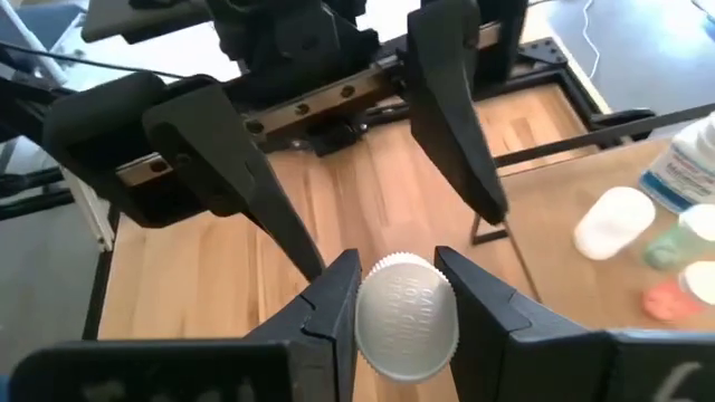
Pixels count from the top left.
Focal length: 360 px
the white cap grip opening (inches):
1.5
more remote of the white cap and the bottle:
white cap
